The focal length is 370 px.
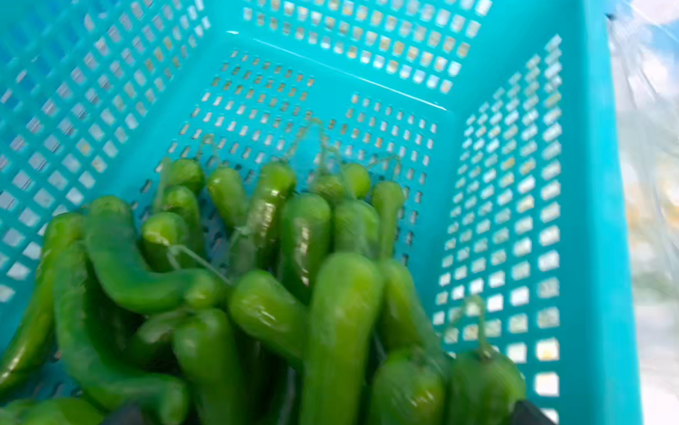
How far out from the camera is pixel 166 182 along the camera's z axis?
0.693 feet

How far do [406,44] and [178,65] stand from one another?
0.174 meters

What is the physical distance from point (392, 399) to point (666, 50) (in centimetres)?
49.0

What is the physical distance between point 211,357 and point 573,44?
8.99 inches

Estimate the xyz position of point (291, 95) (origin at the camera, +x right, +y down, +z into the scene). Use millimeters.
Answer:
(-39, -88, 294)

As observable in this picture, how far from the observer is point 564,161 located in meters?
0.176

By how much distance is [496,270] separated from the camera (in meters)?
0.187

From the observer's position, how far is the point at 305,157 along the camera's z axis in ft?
0.884

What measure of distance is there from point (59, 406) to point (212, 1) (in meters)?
0.280

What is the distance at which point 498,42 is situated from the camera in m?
0.264

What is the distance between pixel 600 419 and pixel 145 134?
27.4cm

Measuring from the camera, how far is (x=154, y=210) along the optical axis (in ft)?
0.655

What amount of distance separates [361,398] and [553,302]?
8.2 cm

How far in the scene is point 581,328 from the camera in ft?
0.434

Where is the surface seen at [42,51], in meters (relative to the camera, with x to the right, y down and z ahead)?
(-0.147, -0.075, 0.174)

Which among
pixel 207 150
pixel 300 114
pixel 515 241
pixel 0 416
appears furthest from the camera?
pixel 300 114

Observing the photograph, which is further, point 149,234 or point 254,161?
point 254,161

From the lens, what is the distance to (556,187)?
17.3cm

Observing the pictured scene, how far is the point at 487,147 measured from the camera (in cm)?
24.6

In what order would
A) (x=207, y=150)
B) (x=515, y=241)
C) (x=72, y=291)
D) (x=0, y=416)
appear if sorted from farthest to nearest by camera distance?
(x=207, y=150), (x=515, y=241), (x=72, y=291), (x=0, y=416)

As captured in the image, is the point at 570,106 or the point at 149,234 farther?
the point at 570,106

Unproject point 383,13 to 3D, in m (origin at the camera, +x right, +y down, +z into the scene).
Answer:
(0.032, -0.137, 0.276)
